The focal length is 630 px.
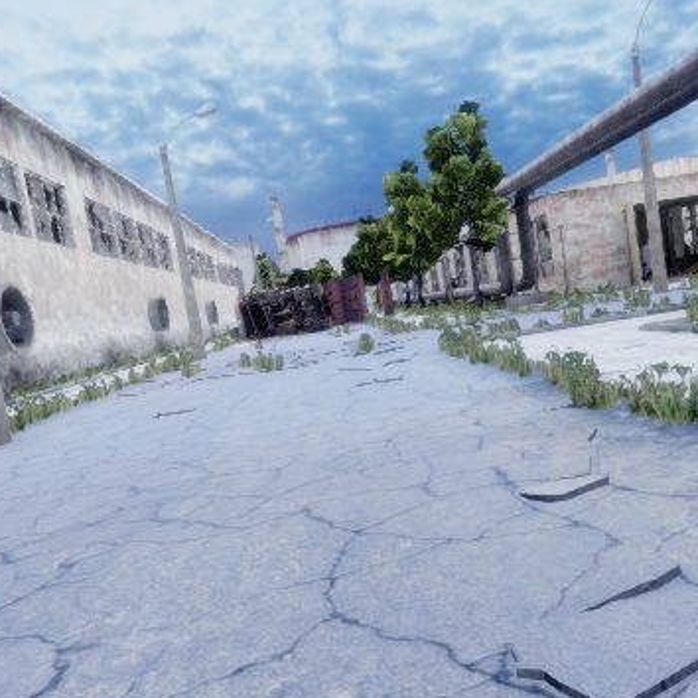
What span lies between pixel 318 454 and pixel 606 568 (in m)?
3.52

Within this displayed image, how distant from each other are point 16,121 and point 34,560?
2390 cm

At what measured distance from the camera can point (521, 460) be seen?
4.58 meters

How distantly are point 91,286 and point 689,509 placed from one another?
93.8 feet

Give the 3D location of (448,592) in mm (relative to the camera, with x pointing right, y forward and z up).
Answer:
(457, 2796, -1096)

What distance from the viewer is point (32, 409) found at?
40.9 feet

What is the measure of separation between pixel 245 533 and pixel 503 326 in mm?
11560

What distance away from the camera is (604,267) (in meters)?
29.7

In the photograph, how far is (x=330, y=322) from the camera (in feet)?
123

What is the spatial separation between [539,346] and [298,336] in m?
25.1

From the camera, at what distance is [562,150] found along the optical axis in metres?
19.2

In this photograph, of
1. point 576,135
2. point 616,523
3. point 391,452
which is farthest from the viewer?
point 576,135

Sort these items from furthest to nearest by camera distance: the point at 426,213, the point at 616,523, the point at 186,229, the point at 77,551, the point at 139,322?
the point at 186,229 → the point at 139,322 → the point at 426,213 → the point at 77,551 → the point at 616,523

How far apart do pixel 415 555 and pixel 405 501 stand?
883mm

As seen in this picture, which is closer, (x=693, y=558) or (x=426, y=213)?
(x=693, y=558)

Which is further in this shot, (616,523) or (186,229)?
(186,229)

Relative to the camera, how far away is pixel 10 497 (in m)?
6.28

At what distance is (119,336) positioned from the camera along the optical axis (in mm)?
31014

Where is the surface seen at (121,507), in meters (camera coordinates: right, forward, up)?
(-1.83, 5.21, -1.29)

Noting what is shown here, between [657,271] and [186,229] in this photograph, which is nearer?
[657,271]

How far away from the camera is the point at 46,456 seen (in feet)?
27.6

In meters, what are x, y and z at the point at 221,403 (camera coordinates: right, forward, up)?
(-2.15, 11.01, -0.94)

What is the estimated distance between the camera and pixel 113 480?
6304 mm
